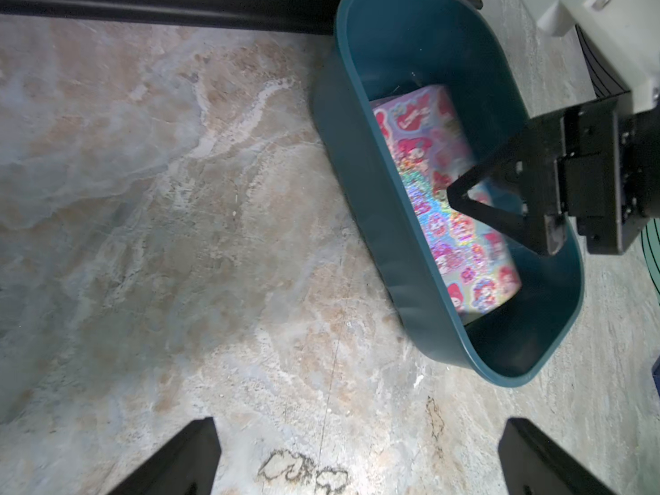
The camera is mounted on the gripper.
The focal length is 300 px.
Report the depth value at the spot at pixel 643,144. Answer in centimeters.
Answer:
13.5 centimeters.
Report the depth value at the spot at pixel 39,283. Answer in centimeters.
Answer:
14.3 centimeters.
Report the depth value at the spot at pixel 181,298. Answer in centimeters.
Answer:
16.4 centimeters.
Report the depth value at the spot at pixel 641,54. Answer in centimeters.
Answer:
13.6 centimeters.
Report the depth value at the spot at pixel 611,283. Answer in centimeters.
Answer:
38.8 centimeters.
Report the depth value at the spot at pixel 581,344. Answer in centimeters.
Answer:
32.5 centimeters.
